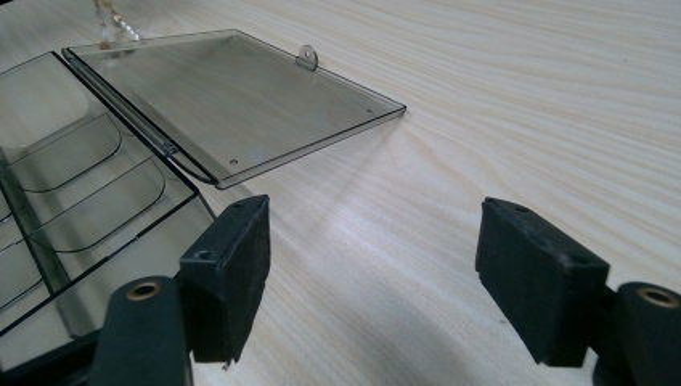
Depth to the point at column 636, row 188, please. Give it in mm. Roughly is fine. 158 millimetres
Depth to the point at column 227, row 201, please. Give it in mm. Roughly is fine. 182 millimetres
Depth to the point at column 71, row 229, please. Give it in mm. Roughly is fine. 181 millimetres
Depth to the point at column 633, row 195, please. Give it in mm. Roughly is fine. 155 millimetres
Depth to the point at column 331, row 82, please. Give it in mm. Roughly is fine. 237 millimetres
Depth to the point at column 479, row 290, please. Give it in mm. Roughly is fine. 137 millimetres
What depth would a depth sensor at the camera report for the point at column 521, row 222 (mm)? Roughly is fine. 81 millimetres
